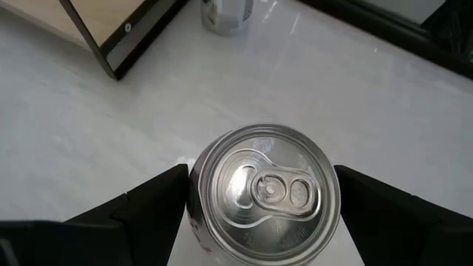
Distance from the claw tips to the silver-topped beverage can seen at (264, 193) is estimated at 22 millimeters.
